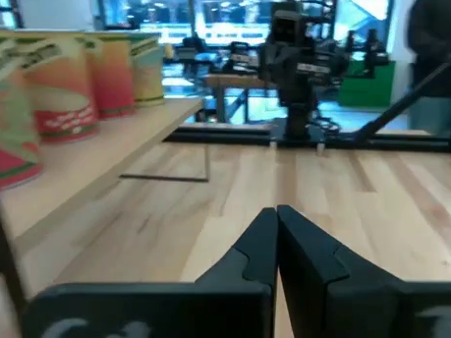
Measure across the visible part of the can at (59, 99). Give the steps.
Actual size ~ 9.7 cm
Endpoints: (48, 30), (67, 140)
Size in the image = sqrt((67 - 48)**2 + (140 - 30)**2) = 112 px
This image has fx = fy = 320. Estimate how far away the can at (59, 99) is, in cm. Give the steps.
Depth = focal length * actual size / size in the image = 320 * 9.7 / 112 = 27.7 cm
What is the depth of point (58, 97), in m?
0.282
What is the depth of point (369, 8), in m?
3.566
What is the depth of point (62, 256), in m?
0.373
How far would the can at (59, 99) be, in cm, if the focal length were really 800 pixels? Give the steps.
Depth = focal length * actual size / size in the image = 800 * 9.7 / 112 = 69.3 cm
